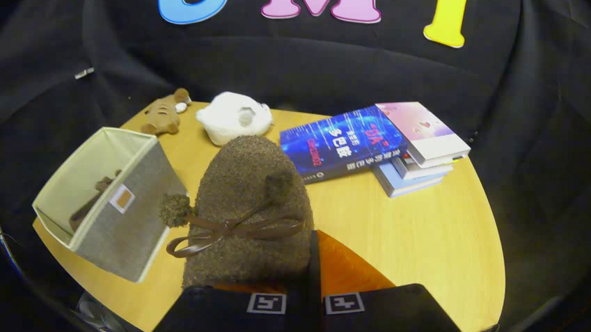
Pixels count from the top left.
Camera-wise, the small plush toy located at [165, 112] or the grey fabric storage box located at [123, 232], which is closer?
the grey fabric storage box
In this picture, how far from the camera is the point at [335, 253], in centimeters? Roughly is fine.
~12 centimeters
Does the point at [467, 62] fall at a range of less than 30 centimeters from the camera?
nope
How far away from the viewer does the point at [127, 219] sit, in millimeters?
~272 millimeters
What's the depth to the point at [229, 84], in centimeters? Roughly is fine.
~73 centimeters
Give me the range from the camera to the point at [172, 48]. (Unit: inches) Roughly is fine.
~25 inches
